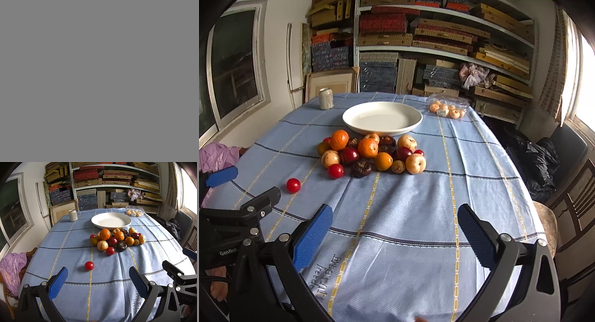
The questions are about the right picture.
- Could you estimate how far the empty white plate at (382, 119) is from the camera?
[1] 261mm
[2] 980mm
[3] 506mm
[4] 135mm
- 3
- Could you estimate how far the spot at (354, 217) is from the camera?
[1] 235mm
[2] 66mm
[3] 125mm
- 1
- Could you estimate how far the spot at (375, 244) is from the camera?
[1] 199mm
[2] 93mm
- 1
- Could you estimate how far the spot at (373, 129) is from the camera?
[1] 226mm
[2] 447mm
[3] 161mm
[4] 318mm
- 2
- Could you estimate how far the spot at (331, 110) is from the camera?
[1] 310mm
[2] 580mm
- 2
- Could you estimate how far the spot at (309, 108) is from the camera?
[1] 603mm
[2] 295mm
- 1
